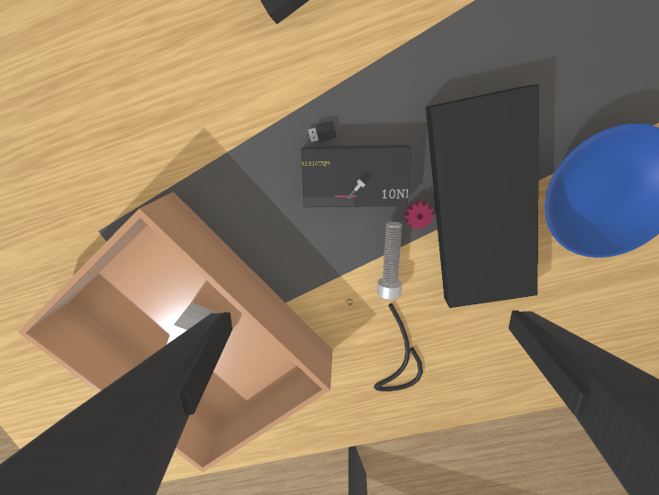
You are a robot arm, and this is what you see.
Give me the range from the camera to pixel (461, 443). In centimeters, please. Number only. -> 182.5
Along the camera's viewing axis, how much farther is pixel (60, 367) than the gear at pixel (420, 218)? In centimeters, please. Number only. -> 12.6
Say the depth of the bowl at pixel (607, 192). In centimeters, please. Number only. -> 42.0
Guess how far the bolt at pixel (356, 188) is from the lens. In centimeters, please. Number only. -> 40.2
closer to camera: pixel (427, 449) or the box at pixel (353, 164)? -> box at pixel (353, 164)
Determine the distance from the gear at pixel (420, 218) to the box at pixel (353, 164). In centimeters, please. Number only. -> 10.5
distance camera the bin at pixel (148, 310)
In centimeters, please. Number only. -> 50.8
